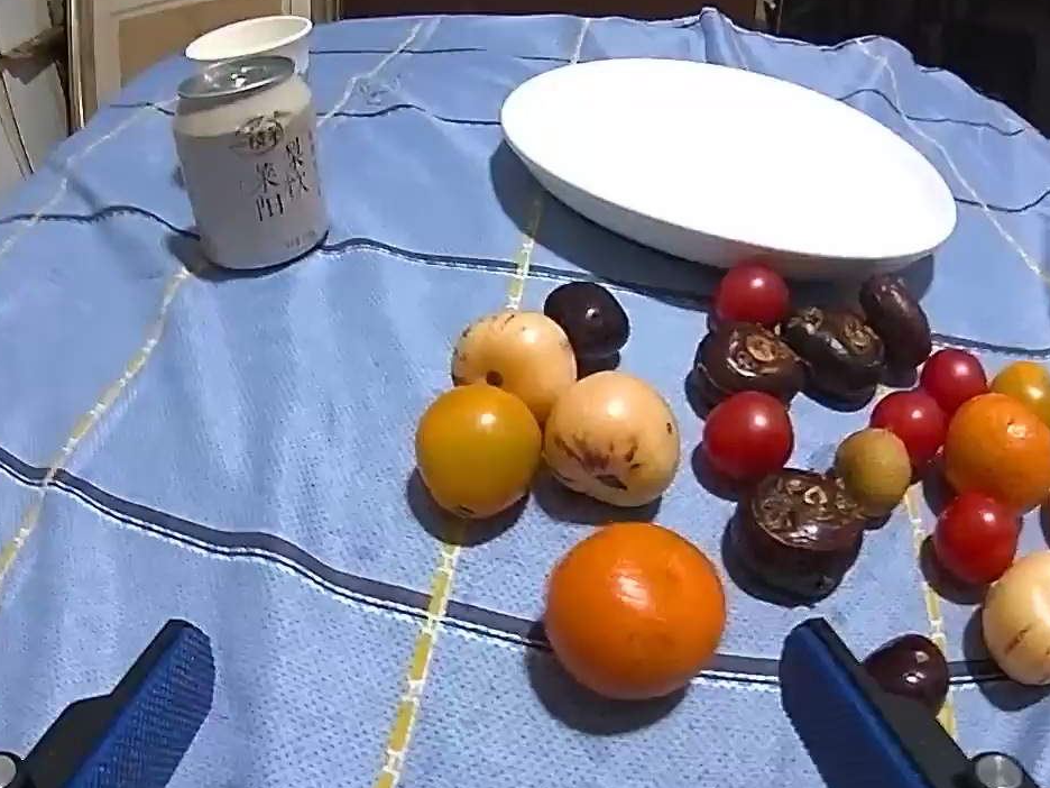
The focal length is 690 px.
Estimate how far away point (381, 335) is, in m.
0.27
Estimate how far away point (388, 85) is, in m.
0.47
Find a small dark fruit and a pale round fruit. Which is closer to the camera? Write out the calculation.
Small dark fruit: at (887, 305), depth ≈ 24.2 cm
Pale round fruit: at (614, 432), depth ≈ 19.2 cm
Comparison: 19.2 < 24.2
Answer: pale round fruit
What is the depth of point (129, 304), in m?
0.29
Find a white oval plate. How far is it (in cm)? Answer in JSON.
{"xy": [707, 164], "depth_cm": 36.8}
